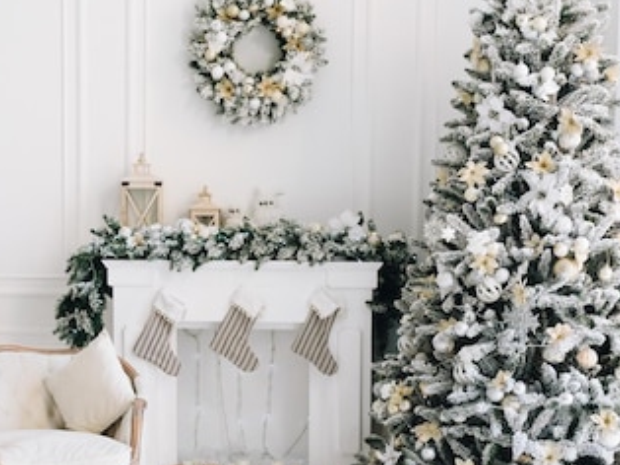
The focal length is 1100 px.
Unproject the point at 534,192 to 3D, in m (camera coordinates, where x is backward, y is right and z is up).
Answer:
(-4.36, 0.89, 0.16)

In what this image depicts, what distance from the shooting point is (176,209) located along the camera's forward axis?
5.60 meters

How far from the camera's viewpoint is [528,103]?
4.41 metres

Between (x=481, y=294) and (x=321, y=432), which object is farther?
(x=321, y=432)

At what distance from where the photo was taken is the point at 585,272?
439 centimetres

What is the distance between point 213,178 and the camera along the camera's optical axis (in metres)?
5.58

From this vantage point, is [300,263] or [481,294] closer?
[481,294]

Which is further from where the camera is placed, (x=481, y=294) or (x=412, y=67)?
(x=412, y=67)

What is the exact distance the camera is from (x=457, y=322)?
4416 millimetres

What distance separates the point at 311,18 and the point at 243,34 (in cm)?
36

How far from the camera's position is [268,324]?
17.2ft

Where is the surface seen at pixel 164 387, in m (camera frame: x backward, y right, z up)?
(-5.25, -0.69, -0.74)

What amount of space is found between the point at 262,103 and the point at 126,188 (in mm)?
787

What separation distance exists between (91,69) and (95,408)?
1.91 meters

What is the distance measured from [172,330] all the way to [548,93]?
206 centimetres

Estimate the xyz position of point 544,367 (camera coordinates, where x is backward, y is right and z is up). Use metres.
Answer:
(-4.31, 0.92, -0.53)

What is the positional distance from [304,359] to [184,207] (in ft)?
3.21

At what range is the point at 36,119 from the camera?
562 cm

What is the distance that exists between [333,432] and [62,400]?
1.33 metres

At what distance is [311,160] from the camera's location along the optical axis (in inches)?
219

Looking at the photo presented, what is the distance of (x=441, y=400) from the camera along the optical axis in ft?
14.9
